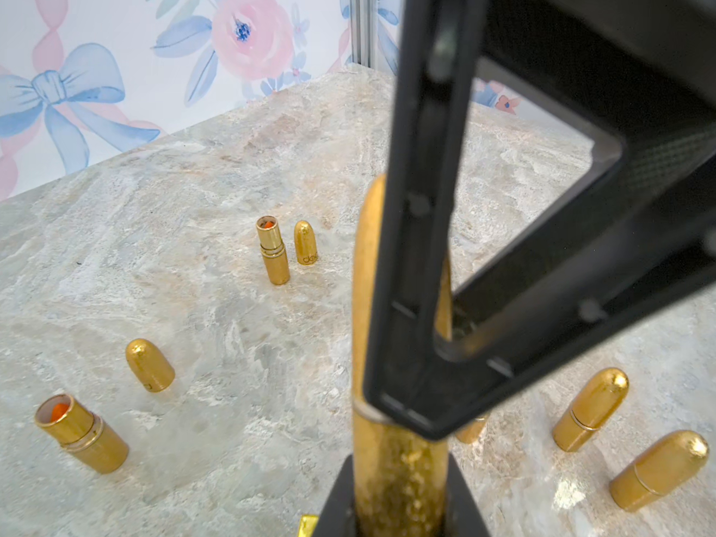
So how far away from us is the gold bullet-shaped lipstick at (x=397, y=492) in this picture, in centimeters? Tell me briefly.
About 6.6 cm.
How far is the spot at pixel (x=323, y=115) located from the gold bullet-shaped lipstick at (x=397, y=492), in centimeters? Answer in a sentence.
It comes to 55.9 cm.
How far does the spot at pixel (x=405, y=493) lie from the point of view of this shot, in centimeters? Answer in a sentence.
It's roughly 6.6 cm from the lens.
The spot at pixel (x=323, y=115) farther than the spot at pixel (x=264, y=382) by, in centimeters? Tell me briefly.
About 28.6 cm further away.
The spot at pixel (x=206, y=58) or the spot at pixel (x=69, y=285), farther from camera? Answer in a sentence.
That's the spot at pixel (x=206, y=58).
